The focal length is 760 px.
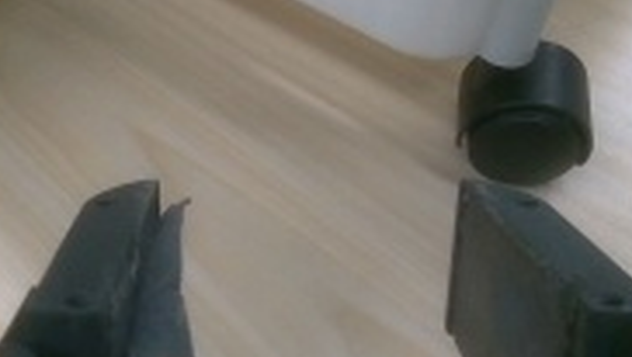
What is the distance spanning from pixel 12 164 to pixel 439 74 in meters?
0.139

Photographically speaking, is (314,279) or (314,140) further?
(314,140)

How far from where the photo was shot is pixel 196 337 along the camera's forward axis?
190mm

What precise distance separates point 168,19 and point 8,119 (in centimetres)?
6.8

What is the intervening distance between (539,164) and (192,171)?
3.92 inches

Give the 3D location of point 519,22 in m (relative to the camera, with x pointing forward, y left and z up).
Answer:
(0.192, -0.049, 0.038)

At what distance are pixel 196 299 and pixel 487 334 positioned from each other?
11.4 centimetres

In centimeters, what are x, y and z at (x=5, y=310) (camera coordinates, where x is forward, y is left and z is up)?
(19.0, 8.1, -3.5)

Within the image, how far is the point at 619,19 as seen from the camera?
277mm

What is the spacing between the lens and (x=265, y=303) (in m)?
0.198

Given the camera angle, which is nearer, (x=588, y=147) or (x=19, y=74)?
(x=588, y=147)

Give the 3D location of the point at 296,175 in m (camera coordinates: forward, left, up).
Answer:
(0.225, 0.006, 0.001)

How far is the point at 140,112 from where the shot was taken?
23.6cm

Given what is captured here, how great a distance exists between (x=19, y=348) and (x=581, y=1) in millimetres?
259

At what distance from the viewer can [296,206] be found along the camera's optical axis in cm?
21.8

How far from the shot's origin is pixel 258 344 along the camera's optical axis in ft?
0.625

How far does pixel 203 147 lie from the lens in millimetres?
229

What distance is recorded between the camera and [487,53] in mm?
201

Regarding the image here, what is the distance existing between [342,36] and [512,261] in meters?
0.183

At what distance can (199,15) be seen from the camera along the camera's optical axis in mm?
266
